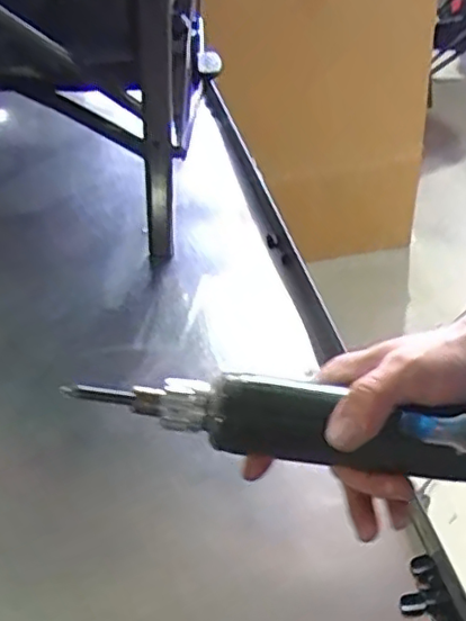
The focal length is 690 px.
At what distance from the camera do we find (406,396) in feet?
1.03

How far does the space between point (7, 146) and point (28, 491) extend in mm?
749

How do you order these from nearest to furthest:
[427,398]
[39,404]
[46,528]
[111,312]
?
1. [427,398]
2. [46,528]
3. [39,404]
4. [111,312]

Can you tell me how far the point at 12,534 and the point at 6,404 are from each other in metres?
0.16

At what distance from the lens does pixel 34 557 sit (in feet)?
1.86

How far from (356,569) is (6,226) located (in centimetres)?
68.8

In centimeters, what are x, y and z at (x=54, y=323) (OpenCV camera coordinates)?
(-19.8, 1.9, 82.1)

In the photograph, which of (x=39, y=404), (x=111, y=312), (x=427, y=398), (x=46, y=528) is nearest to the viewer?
(x=427, y=398)

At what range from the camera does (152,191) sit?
84.1 cm

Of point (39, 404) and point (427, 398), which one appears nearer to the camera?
point (427, 398)

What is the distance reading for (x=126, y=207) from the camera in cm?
96.2

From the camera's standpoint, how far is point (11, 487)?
2.019ft

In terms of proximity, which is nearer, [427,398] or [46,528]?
[427,398]

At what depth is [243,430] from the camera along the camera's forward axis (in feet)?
1.07

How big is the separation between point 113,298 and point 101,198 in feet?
0.69

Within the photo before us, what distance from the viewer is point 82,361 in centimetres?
75.9

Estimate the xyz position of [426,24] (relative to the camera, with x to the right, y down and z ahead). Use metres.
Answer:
(0.570, -0.821, 2.110)

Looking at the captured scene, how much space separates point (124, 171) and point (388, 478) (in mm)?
796

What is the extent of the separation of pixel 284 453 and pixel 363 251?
190.6cm

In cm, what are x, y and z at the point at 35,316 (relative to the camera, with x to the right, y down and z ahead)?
(-22.3, 1.2, 83.7)

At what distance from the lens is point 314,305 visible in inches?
35.11

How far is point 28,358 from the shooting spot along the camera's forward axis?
2.548ft

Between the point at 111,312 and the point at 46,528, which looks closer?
the point at 46,528
